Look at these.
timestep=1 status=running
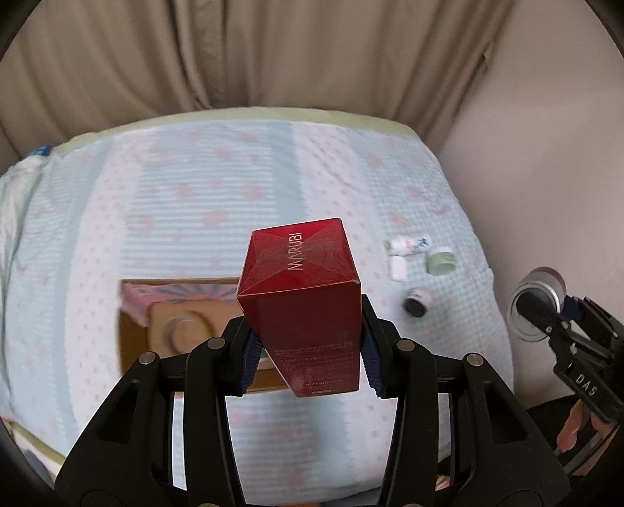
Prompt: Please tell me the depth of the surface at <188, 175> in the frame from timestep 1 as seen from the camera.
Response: 53.3 centimeters

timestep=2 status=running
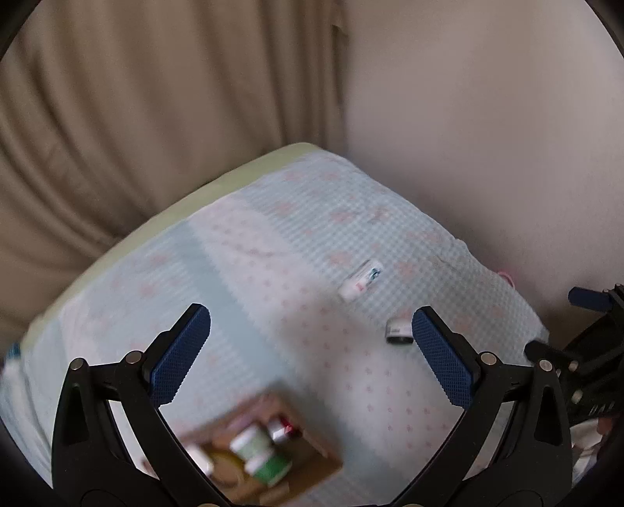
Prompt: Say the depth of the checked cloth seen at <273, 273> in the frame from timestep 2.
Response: 51.5 centimeters

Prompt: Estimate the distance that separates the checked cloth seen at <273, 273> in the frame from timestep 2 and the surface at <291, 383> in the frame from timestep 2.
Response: 23.6 centimeters

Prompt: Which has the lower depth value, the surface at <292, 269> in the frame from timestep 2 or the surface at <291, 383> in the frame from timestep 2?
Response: the surface at <291, 383> in the frame from timestep 2

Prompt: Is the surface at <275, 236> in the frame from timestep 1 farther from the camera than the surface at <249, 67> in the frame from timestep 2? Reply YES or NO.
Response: NO

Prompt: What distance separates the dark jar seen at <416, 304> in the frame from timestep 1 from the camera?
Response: 44.7 centimeters

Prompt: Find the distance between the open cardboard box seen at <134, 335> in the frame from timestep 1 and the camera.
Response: 30.1 centimeters

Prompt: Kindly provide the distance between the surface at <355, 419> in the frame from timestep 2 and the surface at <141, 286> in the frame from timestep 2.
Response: 57.2 centimeters

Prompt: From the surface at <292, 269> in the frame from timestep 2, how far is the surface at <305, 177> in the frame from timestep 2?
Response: 29.5 centimeters

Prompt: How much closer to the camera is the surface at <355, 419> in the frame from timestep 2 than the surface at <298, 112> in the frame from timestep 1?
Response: 38.8 centimeters

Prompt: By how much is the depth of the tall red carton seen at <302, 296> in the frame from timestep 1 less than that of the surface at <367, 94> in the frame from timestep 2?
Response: 59.0 centimeters

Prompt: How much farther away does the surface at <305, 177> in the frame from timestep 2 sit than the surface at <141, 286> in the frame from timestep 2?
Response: 19.1 centimeters

